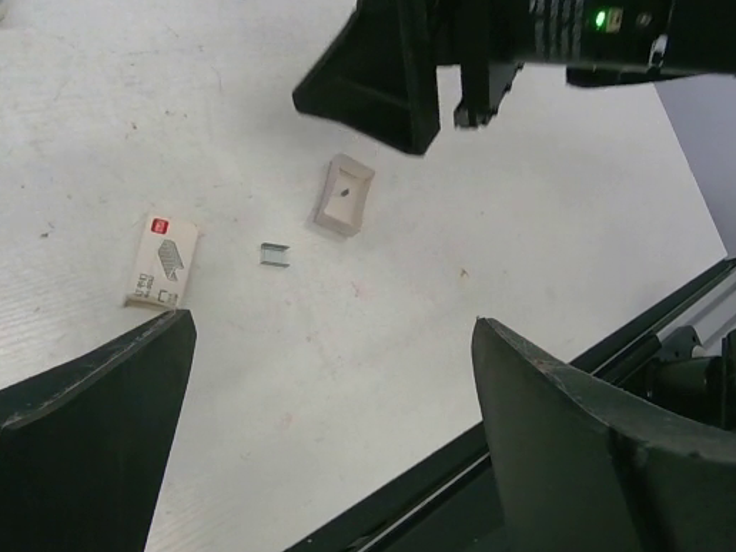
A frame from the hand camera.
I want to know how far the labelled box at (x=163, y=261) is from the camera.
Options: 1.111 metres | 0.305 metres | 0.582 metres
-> 0.305 metres
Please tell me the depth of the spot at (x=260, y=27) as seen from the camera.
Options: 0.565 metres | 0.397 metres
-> 0.397 metres
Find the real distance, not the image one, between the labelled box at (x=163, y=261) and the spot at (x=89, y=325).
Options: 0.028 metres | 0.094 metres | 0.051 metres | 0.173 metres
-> 0.051 metres
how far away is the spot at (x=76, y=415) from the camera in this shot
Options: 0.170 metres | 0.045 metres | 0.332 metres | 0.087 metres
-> 0.087 metres
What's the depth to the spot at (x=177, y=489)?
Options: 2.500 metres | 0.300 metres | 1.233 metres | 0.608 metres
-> 0.300 metres
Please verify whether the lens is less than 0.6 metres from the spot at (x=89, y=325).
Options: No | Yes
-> Yes
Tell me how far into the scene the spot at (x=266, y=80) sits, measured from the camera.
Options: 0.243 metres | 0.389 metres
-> 0.389 metres
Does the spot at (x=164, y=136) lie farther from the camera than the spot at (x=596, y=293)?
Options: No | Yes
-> No
